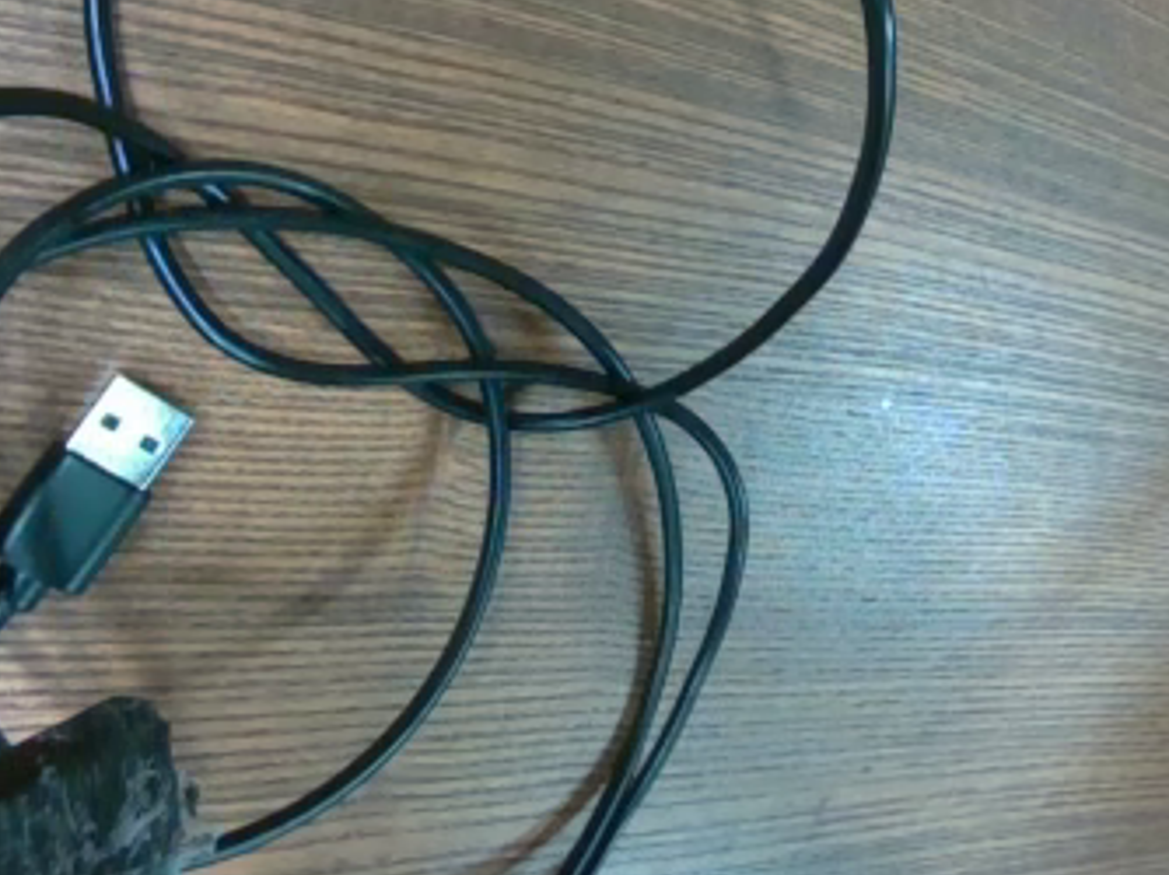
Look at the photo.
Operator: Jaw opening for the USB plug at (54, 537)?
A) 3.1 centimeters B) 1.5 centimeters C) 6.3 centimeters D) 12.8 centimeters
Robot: B)
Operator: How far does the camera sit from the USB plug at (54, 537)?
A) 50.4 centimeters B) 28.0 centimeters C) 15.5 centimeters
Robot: C)
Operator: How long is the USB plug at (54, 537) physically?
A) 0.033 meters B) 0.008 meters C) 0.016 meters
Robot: A)
